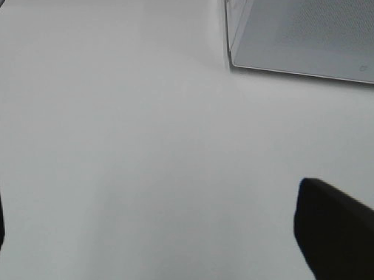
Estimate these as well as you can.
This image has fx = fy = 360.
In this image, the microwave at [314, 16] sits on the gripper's right.
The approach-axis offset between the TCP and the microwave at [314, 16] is 0.369 meters.
